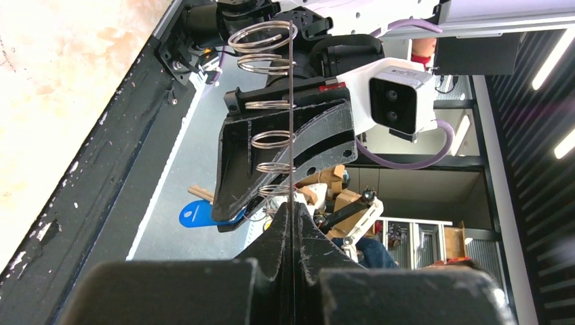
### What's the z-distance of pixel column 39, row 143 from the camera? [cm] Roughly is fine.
about 27 cm

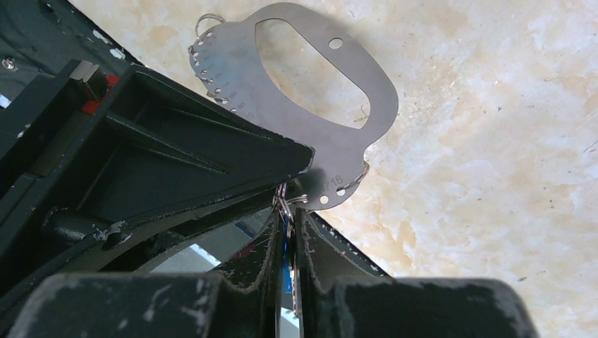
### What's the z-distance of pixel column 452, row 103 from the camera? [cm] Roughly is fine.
about 21 cm

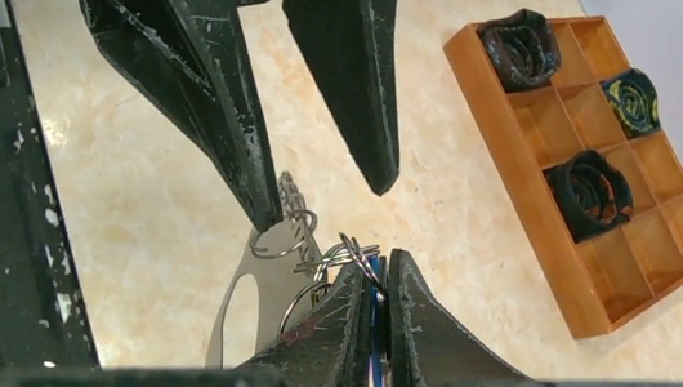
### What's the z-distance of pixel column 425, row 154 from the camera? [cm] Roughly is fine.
about 55 cm

